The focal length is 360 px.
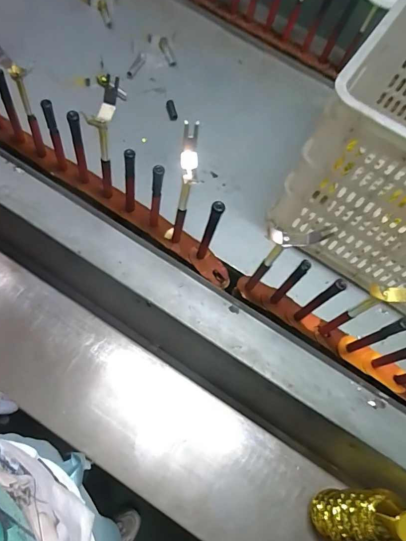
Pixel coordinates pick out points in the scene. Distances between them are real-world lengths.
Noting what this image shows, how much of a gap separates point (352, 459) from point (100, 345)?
1.834 ft

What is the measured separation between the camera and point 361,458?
0.656m

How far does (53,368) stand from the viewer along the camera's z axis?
72.6cm

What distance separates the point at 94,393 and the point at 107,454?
0.126 m

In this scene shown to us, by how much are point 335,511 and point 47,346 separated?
662 millimetres

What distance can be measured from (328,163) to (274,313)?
0.843 ft

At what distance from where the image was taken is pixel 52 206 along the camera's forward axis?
27.97 inches

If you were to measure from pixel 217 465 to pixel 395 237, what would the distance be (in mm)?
541

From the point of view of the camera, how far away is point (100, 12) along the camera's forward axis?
98.7 centimetres

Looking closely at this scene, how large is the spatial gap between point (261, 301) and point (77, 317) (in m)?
0.409

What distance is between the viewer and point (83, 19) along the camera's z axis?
0.994 meters

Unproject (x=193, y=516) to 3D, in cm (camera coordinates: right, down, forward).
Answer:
(-1.9, 48.6, 64.1)

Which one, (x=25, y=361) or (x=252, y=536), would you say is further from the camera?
(x=25, y=361)

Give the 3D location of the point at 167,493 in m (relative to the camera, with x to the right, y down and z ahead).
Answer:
(-0.071, 0.446, 0.650)

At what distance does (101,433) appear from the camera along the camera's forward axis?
0.683 metres

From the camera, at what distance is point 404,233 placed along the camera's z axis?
0.655m

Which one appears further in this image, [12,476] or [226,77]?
[226,77]

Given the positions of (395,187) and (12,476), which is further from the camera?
(395,187)

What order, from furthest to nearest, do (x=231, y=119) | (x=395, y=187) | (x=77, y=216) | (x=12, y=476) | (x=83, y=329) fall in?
(x=231, y=119), (x=83, y=329), (x=77, y=216), (x=395, y=187), (x=12, y=476)

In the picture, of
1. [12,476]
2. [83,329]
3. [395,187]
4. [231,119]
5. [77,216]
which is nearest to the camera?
[12,476]

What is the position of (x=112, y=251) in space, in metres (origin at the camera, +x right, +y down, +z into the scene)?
(-0.174, -0.026, 0.683)

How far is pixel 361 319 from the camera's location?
29.57 inches

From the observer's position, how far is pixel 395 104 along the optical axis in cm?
86.2
